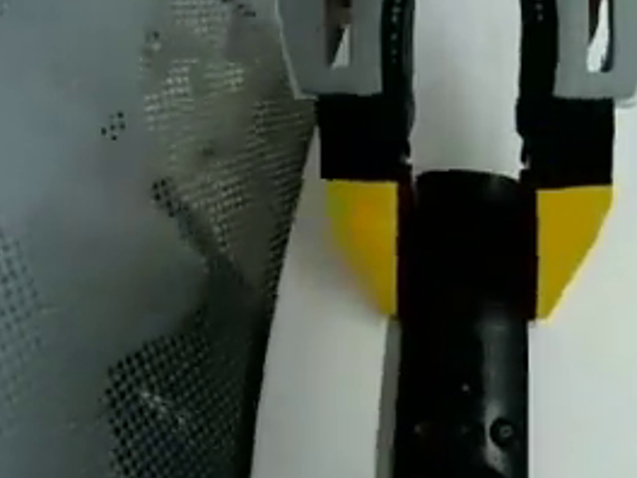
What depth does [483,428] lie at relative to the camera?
0.123 m

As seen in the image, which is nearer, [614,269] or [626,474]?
[626,474]

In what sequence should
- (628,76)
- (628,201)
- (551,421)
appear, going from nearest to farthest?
(628,76), (551,421), (628,201)

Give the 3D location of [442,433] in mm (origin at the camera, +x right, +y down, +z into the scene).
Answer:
(31, 51, 124)

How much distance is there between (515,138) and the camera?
0.594 ft

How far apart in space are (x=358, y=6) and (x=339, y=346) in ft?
0.323

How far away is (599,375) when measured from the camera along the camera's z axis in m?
0.133

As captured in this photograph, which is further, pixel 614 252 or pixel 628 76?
pixel 614 252

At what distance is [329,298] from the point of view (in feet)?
0.538

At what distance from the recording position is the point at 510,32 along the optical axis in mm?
211

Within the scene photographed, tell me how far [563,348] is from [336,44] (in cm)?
11.0

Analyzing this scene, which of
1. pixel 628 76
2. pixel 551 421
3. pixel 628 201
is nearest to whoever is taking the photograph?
pixel 628 76

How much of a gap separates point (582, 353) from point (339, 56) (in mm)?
112

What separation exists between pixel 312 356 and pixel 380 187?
0.059 metres

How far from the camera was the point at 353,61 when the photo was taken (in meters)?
0.118

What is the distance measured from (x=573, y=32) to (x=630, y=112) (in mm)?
104

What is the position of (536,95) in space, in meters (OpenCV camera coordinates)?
(0.051, -0.036, 0.112)

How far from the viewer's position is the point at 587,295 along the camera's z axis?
0.146 metres

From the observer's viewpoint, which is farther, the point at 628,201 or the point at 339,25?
the point at 628,201

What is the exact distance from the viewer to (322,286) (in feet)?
0.547

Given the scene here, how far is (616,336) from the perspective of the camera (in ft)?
0.450

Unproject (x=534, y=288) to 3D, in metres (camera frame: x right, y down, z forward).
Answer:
(0.060, 0.014, 0.134)

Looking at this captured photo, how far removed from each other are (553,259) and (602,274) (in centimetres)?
3.8
